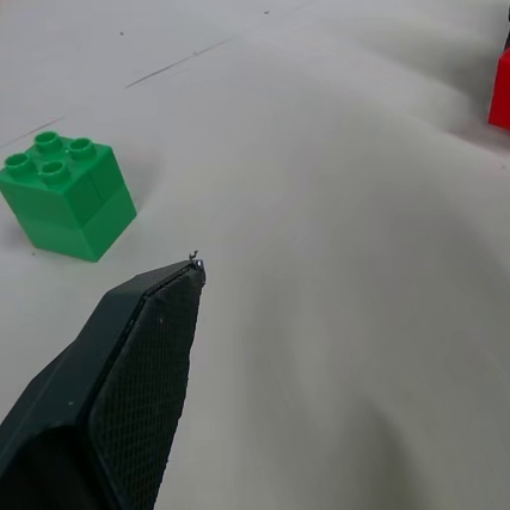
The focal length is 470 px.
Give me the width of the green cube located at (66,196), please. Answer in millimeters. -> 50 mm.
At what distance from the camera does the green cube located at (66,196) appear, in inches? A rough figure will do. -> 7 in.
